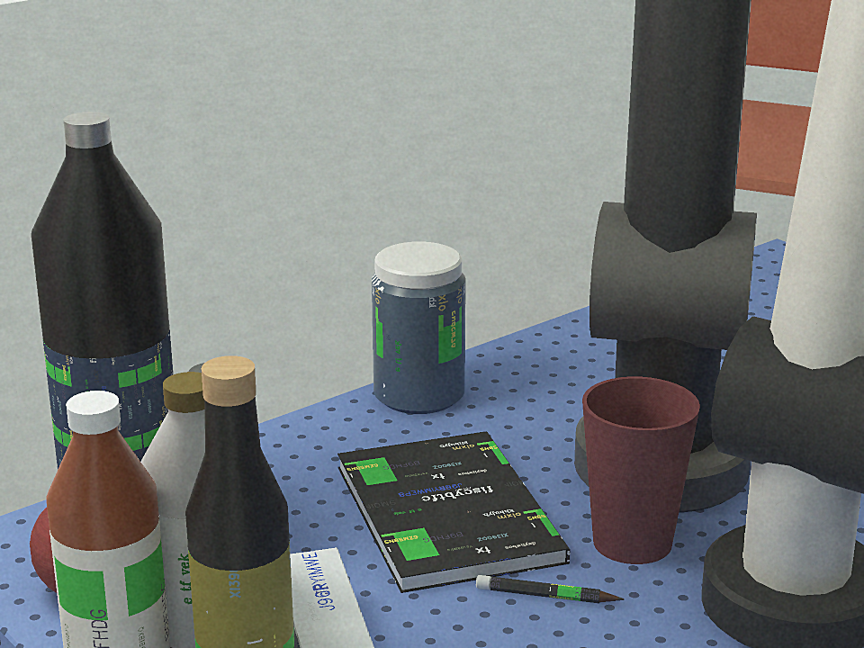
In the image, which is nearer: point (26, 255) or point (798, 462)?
point (798, 462)

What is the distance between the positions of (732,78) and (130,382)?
465 mm

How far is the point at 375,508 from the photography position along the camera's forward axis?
1179 mm

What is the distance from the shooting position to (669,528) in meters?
1.13

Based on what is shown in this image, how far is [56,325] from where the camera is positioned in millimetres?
1083

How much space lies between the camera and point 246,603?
0.93 meters

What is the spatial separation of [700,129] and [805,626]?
34.4 cm

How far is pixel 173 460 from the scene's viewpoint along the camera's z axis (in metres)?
0.97

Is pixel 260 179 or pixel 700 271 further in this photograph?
pixel 260 179

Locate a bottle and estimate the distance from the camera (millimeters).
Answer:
(238, 523), 910 millimeters

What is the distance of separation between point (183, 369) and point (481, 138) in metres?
1.52

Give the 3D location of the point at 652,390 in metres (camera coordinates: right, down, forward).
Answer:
(0.158, 0.048, 1.146)

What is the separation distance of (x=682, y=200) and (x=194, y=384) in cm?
37.7

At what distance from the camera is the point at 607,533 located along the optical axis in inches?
44.48

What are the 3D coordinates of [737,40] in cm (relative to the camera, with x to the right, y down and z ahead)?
(21.0, -19.4, 109.5)

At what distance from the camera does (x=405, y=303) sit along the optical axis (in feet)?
4.25

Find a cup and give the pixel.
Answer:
(637, 463)

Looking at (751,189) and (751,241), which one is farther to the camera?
(751,189)

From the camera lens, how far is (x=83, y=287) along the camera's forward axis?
1063 millimetres
